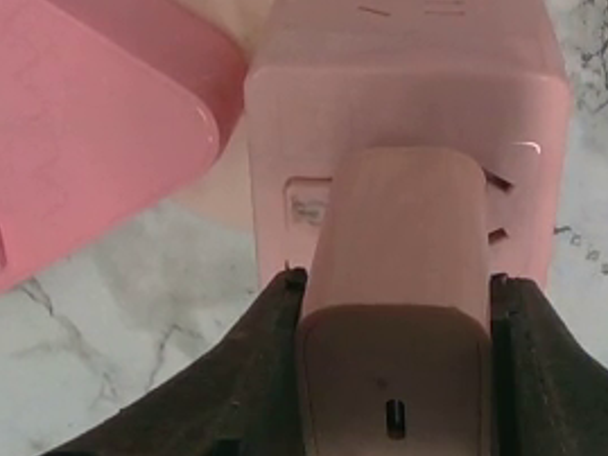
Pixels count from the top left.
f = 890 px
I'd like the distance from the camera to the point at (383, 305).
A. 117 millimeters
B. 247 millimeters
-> A
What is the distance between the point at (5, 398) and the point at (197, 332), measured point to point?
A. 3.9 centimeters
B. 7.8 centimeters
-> B
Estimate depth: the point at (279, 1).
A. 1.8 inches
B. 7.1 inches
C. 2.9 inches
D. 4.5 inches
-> B
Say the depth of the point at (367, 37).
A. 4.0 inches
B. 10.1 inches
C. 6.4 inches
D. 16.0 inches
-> C
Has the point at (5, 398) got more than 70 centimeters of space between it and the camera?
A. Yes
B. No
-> B
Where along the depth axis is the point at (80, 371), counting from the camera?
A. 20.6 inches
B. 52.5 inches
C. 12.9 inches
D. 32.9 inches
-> C
